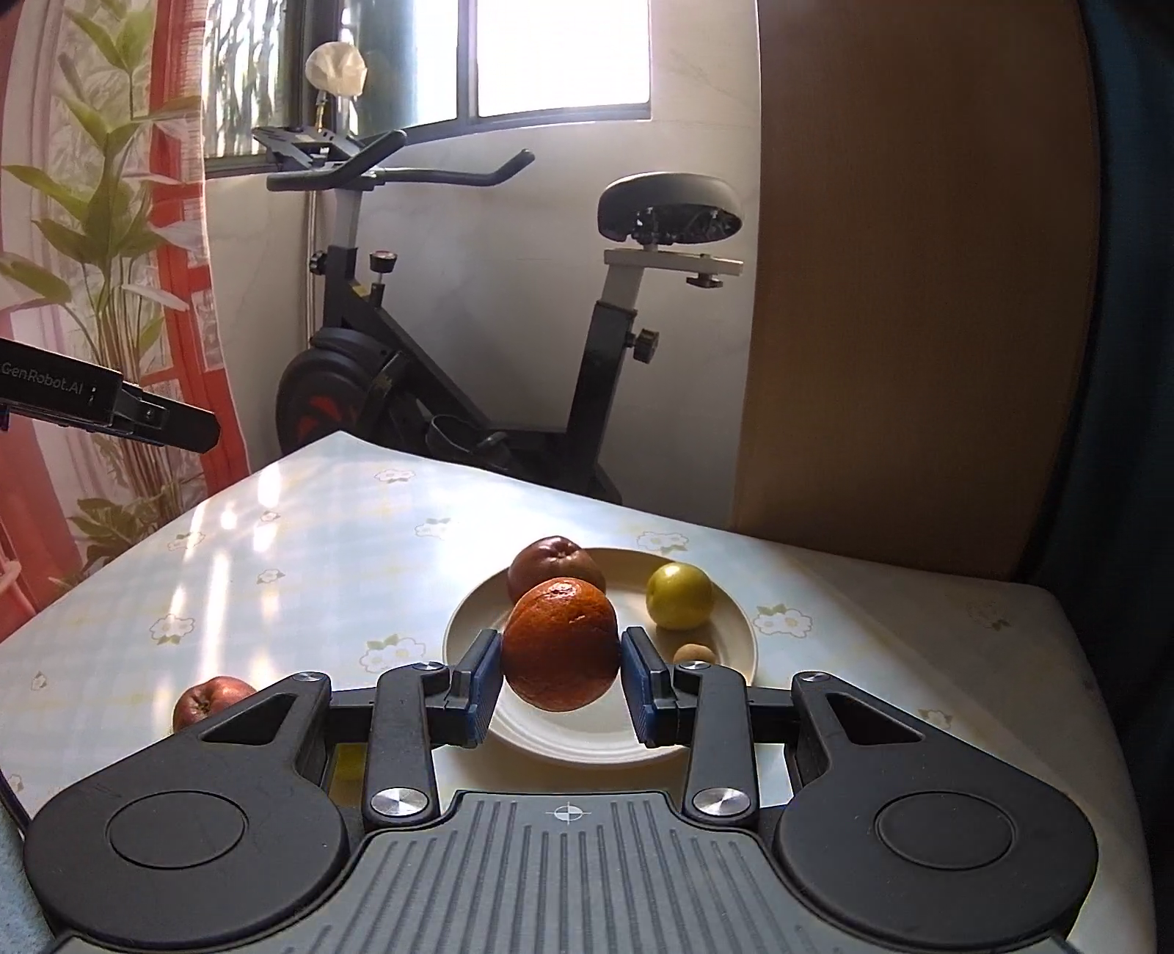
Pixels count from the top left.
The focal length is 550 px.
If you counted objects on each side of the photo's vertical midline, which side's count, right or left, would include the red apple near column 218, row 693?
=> left
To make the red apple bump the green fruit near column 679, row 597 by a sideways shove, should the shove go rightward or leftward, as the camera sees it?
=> rightward
